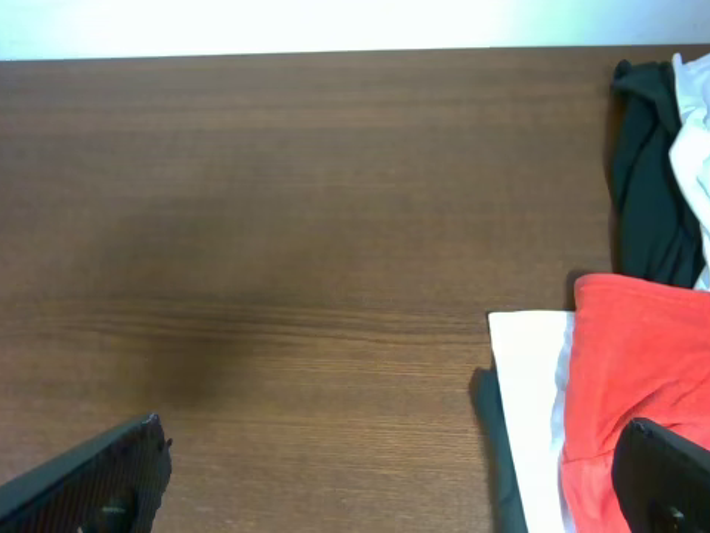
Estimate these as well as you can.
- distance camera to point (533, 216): 18 inches
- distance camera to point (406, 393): 15 inches
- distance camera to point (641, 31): 23 inches
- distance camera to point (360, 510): 14 inches
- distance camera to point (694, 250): 16 inches
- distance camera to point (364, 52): 25 inches
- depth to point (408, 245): 18 inches
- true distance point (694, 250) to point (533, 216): 6 inches
